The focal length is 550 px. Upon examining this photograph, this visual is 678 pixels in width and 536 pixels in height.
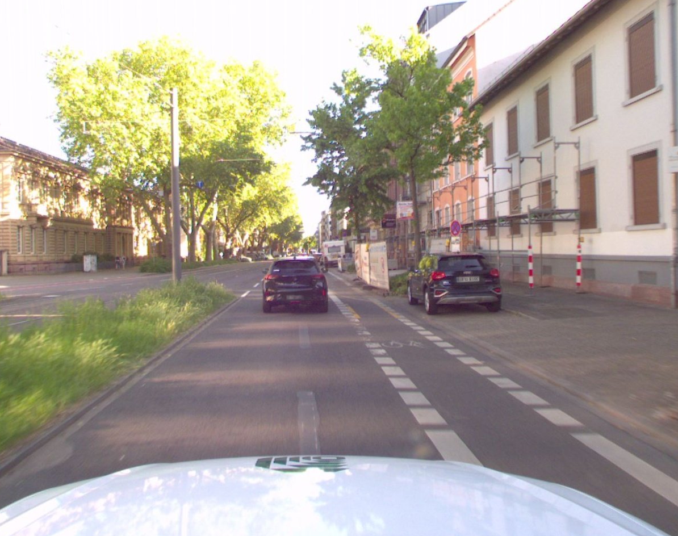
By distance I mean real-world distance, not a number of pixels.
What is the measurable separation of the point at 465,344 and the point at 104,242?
6318cm

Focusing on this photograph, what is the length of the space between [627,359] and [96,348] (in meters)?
7.00

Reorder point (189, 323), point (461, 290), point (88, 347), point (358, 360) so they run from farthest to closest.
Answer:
point (461, 290) → point (189, 323) → point (358, 360) → point (88, 347)

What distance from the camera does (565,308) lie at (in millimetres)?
13623

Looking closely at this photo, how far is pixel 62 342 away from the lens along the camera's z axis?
6.70m

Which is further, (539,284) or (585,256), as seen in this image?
(539,284)

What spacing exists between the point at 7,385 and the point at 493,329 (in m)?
8.52

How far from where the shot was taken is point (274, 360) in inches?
310

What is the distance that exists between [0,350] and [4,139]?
53809 mm

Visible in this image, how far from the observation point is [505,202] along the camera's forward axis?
77.8ft

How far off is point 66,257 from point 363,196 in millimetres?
33520

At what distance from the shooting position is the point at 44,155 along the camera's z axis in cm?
5703

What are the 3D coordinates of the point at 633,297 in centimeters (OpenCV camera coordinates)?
(748, 72, 1488)

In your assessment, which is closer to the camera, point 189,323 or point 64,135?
point 189,323

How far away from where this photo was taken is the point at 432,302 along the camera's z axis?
13704 mm

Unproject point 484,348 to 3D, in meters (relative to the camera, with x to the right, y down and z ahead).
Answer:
(2.30, 1.28, 9.19)

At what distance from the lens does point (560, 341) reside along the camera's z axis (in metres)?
9.56

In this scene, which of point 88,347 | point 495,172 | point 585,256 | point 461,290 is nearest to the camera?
point 88,347

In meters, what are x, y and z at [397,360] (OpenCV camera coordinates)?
(0.80, 1.29, 8.02)

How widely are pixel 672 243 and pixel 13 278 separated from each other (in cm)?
4073

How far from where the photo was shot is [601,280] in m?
16.5

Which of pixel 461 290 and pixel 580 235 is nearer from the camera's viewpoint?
pixel 461 290

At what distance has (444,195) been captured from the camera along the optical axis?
33642mm
